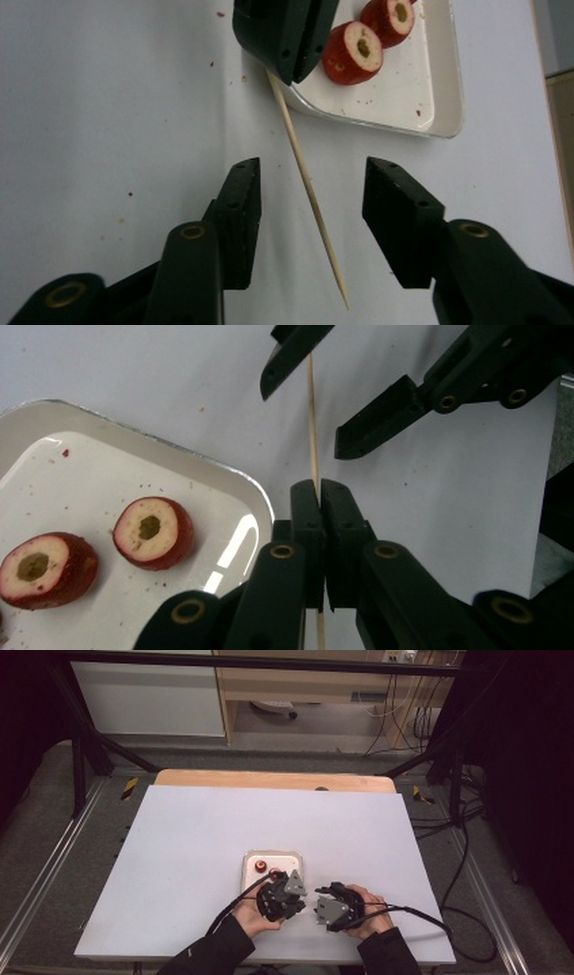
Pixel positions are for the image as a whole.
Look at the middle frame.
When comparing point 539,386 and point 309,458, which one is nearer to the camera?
point 539,386

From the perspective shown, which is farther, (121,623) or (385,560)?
(121,623)

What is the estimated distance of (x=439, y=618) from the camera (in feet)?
0.161

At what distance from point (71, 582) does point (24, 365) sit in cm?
14.5

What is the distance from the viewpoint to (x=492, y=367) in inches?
3.78

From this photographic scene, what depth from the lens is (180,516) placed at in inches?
4.83

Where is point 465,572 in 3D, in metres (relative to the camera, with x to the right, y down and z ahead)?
(0.082, 0.039, 0.135)

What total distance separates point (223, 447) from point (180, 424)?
1.13 inches

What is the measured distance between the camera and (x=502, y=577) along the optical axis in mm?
134

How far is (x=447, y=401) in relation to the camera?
109 millimetres

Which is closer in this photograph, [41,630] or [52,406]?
[41,630]

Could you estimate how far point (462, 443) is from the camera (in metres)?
0.157

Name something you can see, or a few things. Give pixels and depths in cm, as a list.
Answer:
- white tray (223, 470): 13.3 cm

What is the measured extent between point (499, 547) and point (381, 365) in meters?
0.117

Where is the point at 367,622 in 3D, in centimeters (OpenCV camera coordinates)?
(1.9, 3.1, 6.8)

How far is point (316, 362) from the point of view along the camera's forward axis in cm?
17.7

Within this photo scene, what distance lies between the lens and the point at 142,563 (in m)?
0.115

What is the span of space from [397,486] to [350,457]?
3.6 cm
